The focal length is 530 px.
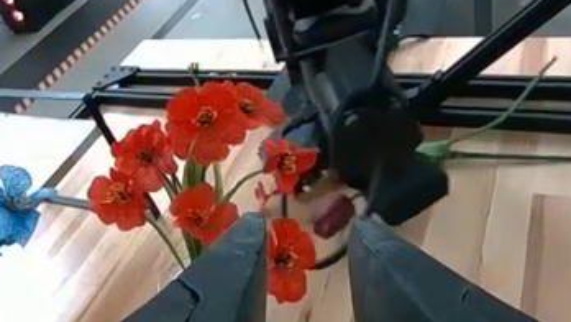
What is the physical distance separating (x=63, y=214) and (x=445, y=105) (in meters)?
0.49

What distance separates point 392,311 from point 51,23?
12.229 feet

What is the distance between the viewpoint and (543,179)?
0.53 m

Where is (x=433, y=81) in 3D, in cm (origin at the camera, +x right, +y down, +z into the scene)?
(16.3, -8.8, 58.9)

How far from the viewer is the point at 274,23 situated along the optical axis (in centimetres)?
38.4

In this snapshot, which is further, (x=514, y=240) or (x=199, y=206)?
(x=514, y=240)

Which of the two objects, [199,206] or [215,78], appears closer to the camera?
[199,206]

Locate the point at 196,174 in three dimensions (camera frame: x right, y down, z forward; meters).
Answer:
(-0.048, 0.007, 0.284)

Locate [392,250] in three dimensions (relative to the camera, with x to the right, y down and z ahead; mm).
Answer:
(18, 15, 89)

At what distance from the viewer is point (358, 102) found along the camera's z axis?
0.32m

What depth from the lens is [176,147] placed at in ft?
0.83

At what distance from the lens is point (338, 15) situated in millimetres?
358

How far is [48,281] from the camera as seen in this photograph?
23.12 inches

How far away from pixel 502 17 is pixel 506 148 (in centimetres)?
183.7

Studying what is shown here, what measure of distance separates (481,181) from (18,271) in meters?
0.53

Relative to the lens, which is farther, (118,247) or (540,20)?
(118,247)

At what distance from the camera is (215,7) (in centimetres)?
295.0

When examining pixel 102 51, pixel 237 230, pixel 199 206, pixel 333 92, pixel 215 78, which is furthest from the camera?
pixel 102 51

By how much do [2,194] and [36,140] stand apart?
33.5cm

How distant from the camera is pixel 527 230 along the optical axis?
0.49 meters

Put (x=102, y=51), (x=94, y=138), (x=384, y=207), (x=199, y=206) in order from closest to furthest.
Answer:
(x=199, y=206) < (x=384, y=207) < (x=94, y=138) < (x=102, y=51)

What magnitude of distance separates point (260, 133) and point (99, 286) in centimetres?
26.9

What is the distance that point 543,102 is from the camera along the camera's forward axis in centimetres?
59.4
